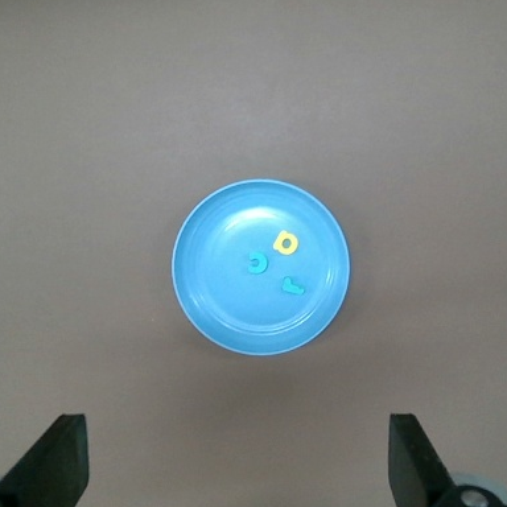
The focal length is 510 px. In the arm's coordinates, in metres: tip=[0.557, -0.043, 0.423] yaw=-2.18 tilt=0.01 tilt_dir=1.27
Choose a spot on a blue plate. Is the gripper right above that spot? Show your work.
Blue plate: at (260, 262)
Going straight down, the gripper lands at: (267, 252)
Gap right in the picture ≈ -0.008 m
Gap up in the picture ≈ -0.011 m
Picture right, in the arm's axes = (cos(yaw), sin(yaw)) = (cos(-2.18), sin(-2.18)) = (-0.572, -0.820)
Picture up, in the arm's axes = (-sin(yaw), cos(yaw)) = (0.820, -0.572)
Move = gap right × picture right + gap up × picture up = -0.008 × (-0.572, -0.820) + (-0.011) × (0.820, -0.572) = (-0.004, 0.013) m
Target = tip + move = (0.557, -0.043) + (-0.004, 0.013) = (0.553, -0.030) m
Distance to move = √((-0.004)² + 0.013²) = 0.014 m
Lined up (within 0.02 m)? 0.014 < 0.02, so yes
